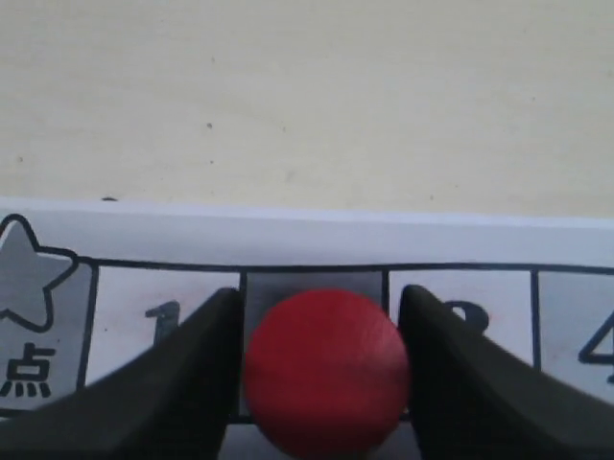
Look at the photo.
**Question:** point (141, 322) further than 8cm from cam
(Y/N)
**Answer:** Y

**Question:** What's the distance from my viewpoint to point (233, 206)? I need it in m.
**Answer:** Looks like 0.157m.

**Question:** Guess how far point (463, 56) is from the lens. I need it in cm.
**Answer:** Roughly 16.8cm from the viewpoint.

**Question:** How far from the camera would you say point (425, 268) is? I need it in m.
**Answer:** That's 0.152m.

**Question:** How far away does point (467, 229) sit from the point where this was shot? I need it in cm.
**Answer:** About 15.4cm from the camera.

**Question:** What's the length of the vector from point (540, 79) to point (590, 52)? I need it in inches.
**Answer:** The distance is about 0.8in.

